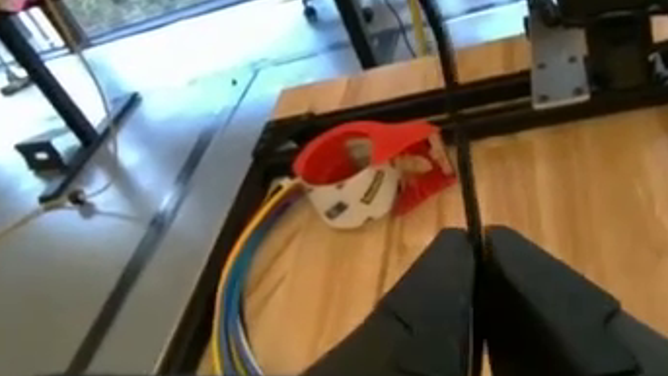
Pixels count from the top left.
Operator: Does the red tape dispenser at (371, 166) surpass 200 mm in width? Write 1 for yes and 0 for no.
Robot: 0
